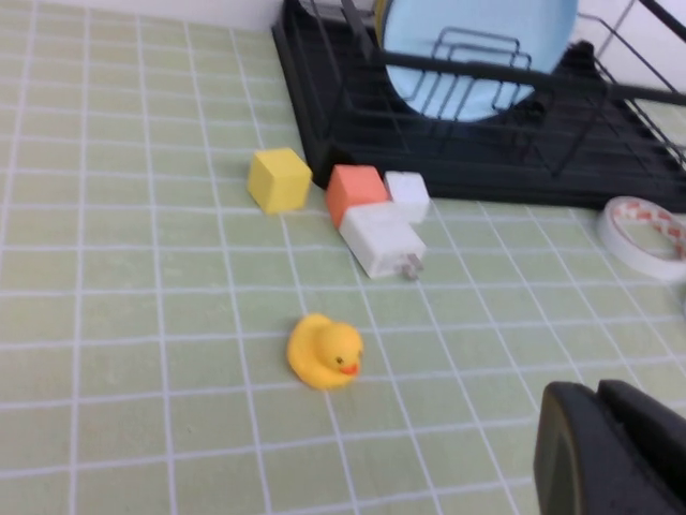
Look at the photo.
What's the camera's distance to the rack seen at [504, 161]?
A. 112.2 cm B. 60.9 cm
B
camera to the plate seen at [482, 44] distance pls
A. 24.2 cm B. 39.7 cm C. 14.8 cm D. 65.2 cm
D
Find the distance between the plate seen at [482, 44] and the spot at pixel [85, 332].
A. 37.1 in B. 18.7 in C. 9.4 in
B
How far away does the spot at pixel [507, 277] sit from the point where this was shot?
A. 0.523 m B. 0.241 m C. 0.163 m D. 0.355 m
A
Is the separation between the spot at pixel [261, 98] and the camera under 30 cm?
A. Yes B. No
B
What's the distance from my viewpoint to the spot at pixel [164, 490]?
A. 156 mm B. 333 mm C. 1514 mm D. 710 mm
B
